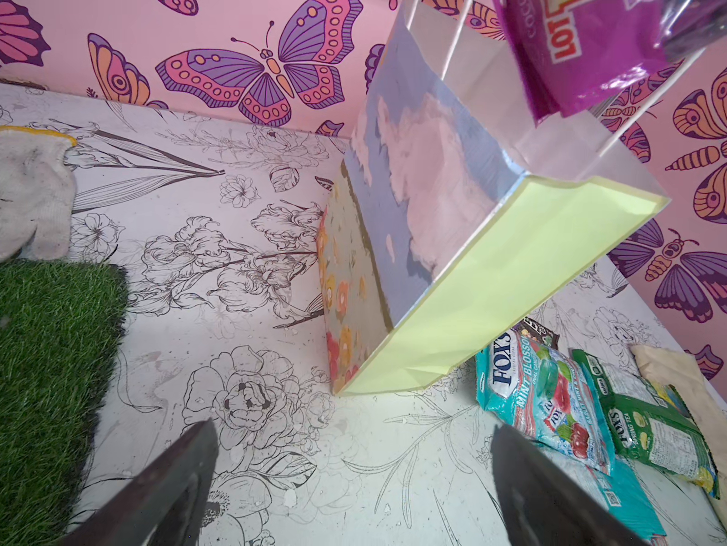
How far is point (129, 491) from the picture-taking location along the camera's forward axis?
0.07 metres

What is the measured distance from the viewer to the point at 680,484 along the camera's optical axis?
40.2 cm

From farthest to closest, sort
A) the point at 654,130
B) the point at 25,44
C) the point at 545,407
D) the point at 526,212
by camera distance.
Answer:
the point at 654,130
the point at 25,44
the point at 545,407
the point at 526,212

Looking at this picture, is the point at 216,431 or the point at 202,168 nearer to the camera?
the point at 216,431

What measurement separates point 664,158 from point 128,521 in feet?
3.01

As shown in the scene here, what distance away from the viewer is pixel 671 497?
1.273ft

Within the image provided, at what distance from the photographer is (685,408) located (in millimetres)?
434

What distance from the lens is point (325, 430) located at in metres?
0.30

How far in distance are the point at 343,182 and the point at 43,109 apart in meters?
0.44

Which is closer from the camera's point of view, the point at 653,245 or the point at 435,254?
the point at 435,254

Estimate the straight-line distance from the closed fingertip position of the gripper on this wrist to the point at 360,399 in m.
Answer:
0.24

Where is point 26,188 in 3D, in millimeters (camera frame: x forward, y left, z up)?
(320, 368, 87)

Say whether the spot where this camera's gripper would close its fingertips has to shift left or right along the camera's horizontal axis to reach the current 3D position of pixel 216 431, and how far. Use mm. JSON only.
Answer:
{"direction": "left", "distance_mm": 127}

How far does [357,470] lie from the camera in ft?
0.95

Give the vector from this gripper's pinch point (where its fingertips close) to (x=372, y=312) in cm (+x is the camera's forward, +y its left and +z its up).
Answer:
(14.2, -0.9, 2.0)

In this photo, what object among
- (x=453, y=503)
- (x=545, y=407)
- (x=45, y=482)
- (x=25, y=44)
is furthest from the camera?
(x=25, y=44)

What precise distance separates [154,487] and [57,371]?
0.27 meters

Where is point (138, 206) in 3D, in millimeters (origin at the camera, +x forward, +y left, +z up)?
(363, 275, 76)

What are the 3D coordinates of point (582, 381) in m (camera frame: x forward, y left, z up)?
(0.394, -0.275, -0.127)

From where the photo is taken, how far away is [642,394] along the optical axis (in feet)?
1.38

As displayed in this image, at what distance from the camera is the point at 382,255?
0.23 m

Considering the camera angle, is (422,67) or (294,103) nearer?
(422,67)

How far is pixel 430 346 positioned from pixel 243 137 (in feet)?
1.47

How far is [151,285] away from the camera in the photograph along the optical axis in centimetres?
31.7

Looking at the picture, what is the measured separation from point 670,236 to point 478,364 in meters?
0.57

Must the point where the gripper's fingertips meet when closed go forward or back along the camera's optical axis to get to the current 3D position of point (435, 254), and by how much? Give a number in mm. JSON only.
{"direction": "forward", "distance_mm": 75}

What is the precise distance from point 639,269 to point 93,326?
0.94 meters
